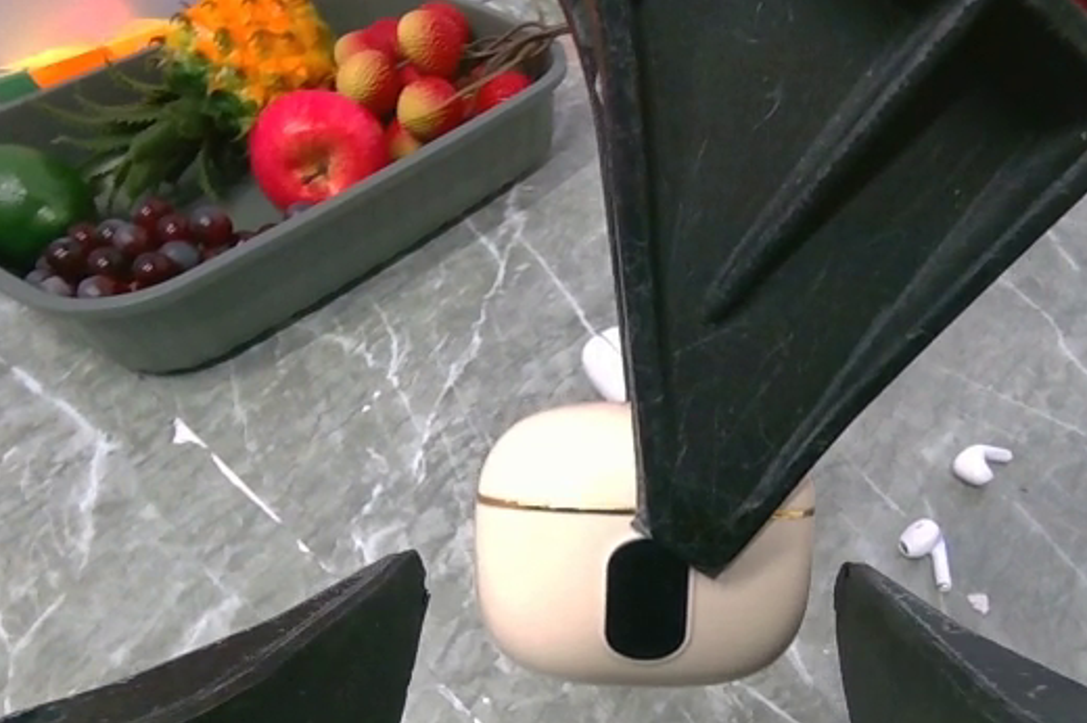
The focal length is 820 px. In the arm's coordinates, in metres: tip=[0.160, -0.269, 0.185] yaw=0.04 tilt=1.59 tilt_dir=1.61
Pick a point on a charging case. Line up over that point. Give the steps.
Charging case: pixel (554, 546)
Going straight down, the gripper lands at: (629, 578)
Gap right in the picture ≈ -0.010 m
Gap up in the picture ≈ -0.014 m, ignoring height (the point only appears above the landing spot because of the viewpoint)
Picture right, in the arm's axes = (cos(yaw), sin(yaw)) = (cos(0.04), sin(0.04)) = (0.999, 0.040)
Picture up, in the arm's axes = (-sin(yaw), cos(yaw)) = (-0.040, 0.999)
Move = gap right × picture right + gap up × picture up = -0.010 × (0.999, 0.040) + (-0.014) × (-0.040, 0.999) = (-0.009, -0.014) m
New position = tip + move = (0.160, -0.269) + (-0.009, -0.014) = (0.151, -0.283) m
Distance to move = √((-0.009)² + (-0.014)²) = 0.017 m
Lined up already (within 0.02 m)? 0.017 < 0.02, so yes
